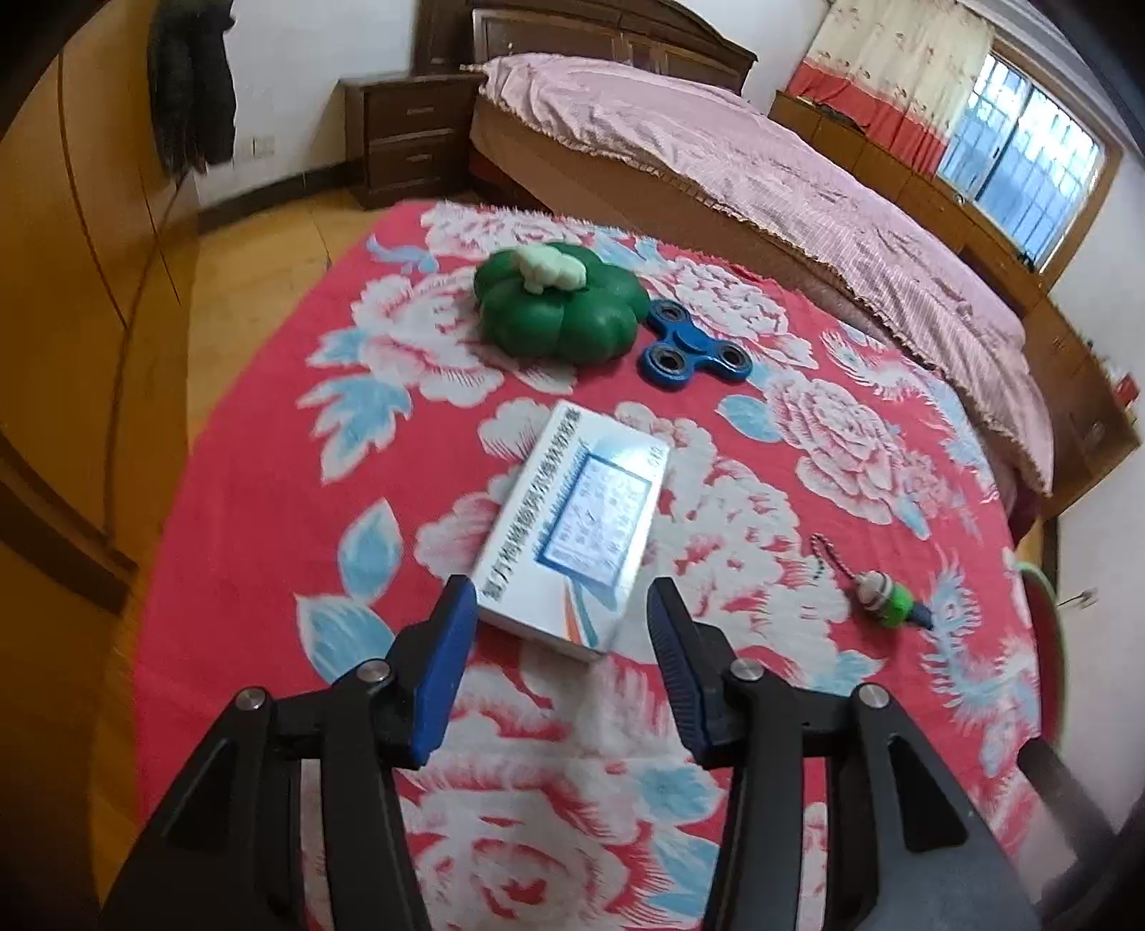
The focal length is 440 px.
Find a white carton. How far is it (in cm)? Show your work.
Location: (554, 573)
Endpoints: (507, 501), (640, 561)
Size in the image = sqrt((640 - 507)^2 + (561 - 501)^2) = 146 px
Real size: about 4.9 cm
Depth = focal length * real size / size in the image = 440 * 4.9 / 146 = 14.8 cm
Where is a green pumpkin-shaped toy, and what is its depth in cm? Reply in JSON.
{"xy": [550, 298], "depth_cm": 19.7}
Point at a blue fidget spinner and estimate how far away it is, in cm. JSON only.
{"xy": [670, 363], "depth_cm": 22.5}
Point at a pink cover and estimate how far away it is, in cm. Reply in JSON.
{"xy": [701, 137], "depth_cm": 84.9}
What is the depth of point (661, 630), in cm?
10.5
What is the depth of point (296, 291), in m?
0.995
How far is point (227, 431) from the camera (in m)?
0.158
